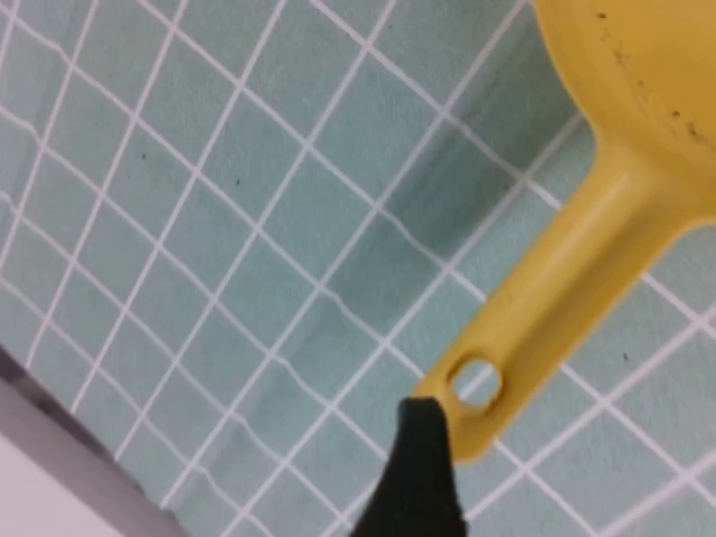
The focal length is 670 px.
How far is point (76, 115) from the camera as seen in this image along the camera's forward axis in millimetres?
357

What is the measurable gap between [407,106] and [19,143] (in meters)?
0.22

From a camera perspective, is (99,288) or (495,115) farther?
(99,288)

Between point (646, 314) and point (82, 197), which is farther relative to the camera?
point (82, 197)

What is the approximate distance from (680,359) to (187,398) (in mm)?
264

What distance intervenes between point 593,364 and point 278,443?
0.585 feet

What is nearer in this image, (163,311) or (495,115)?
(495,115)

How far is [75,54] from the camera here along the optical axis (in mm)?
349

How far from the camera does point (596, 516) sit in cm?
30.2

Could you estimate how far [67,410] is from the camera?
43.4 cm

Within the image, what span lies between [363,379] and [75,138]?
7.85 inches

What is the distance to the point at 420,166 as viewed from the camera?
289mm

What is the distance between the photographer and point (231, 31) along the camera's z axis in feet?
1.02

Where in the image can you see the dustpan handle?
[537, 313]

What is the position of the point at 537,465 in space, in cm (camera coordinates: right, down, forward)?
(8.3, 8.5, 30.8)

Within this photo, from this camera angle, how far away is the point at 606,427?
288 millimetres

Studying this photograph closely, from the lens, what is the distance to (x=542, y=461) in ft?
1.00

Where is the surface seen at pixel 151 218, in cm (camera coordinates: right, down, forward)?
(-11.1, -3.2, 37.2)
